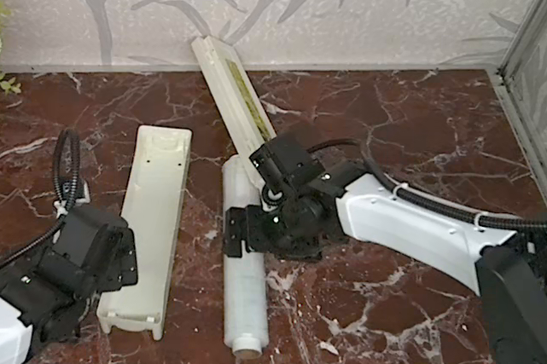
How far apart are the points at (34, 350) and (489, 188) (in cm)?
81.3
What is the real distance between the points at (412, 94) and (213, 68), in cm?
38.7
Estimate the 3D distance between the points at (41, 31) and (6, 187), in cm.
32.2
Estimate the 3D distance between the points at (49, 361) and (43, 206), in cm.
25.8
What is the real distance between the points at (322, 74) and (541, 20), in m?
0.401
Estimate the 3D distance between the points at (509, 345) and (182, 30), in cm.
83.2
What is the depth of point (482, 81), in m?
1.220
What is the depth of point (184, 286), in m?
0.948
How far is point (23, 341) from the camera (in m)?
0.566
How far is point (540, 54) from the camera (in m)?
1.185
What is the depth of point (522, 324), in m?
0.485
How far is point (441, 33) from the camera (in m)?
1.218
